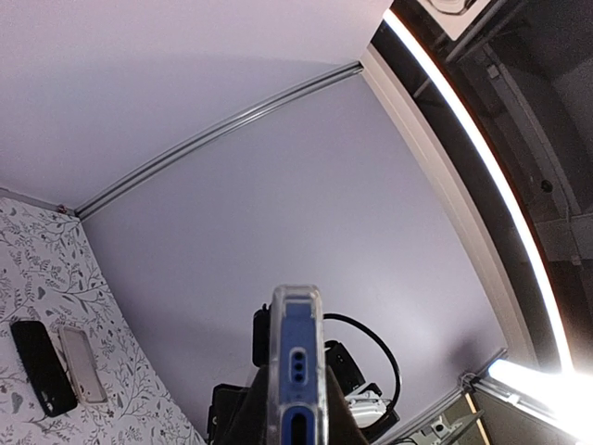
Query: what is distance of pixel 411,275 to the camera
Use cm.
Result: It's about 84.6 cm away.
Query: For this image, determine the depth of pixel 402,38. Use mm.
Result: The depth is 1936 mm.
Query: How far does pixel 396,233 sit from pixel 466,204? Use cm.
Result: About 193.0 cm apart.
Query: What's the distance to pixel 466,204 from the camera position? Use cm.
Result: About 238.7 cm from the camera.
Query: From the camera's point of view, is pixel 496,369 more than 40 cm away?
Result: Yes
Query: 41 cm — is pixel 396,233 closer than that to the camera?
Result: No
